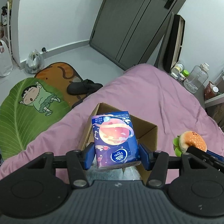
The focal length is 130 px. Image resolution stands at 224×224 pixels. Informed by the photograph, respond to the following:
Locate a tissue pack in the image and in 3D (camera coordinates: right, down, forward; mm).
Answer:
[115, 140], at (4, 32, 141)

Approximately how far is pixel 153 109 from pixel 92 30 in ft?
4.583

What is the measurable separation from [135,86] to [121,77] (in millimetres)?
75

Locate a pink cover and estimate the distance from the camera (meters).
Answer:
[162,96], 0.515 meters

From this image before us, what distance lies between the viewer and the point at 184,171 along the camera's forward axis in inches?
2.59

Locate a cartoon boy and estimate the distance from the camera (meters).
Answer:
(32, 95), 0.829 meters

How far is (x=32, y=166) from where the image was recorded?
0.240ft

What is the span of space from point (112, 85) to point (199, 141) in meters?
0.367

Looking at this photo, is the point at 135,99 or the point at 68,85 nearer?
the point at 135,99

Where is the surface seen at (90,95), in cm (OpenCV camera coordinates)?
(-7.4, -5.6, 43.7)

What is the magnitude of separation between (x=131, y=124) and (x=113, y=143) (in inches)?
1.34

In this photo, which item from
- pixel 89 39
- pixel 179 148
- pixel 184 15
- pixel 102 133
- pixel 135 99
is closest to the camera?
pixel 102 133

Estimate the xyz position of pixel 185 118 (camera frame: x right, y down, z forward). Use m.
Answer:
(0.328, 0.027, 0.503)

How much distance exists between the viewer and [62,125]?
31.7 centimetres

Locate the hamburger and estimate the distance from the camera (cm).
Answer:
(190, 142), 15.9 cm

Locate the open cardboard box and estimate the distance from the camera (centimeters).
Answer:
(151, 136), 30.3 centimeters

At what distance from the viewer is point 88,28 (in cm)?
126.8

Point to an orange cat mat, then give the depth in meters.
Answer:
(59, 72), 1.052 meters

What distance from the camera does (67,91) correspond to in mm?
952

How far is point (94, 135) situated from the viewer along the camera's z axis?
146 millimetres

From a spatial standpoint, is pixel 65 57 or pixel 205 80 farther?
pixel 65 57

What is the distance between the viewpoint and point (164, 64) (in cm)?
77.5

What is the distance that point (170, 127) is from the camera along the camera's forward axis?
43.9 centimetres
